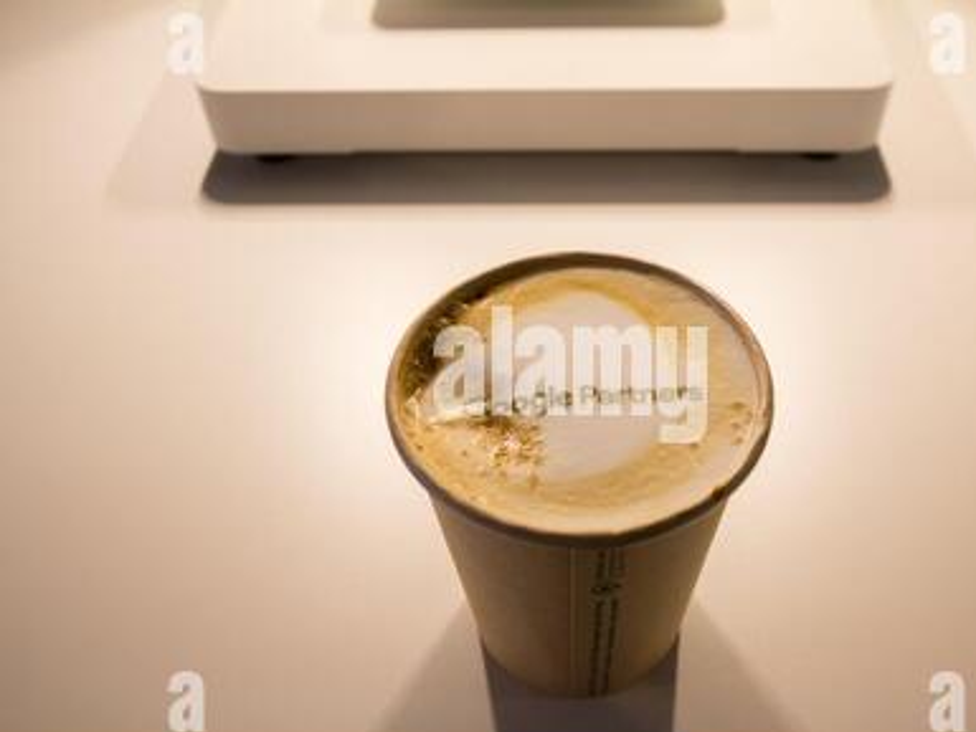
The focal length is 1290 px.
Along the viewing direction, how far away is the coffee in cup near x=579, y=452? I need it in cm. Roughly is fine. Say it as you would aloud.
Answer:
twenty-eight centimetres
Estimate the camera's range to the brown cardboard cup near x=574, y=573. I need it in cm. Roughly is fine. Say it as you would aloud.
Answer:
twenty-eight centimetres
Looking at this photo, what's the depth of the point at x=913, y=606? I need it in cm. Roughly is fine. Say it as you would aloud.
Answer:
thirty-eight centimetres
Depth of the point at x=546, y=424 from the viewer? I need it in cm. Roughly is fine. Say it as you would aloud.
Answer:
twenty-nine centimetres
